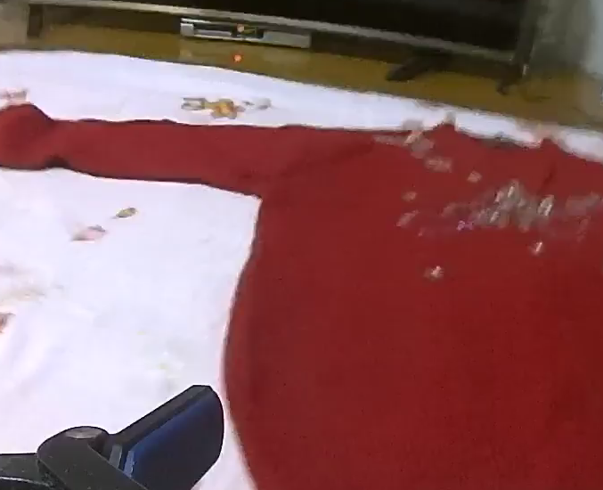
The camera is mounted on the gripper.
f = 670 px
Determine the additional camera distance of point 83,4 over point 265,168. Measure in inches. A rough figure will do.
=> ~25 inches
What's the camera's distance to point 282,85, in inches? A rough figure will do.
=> ~33 inches
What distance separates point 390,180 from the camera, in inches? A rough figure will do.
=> ~25 inches
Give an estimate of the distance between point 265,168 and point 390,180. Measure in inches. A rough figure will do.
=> ~5 inches
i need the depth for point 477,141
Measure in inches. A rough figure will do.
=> ~29 inches
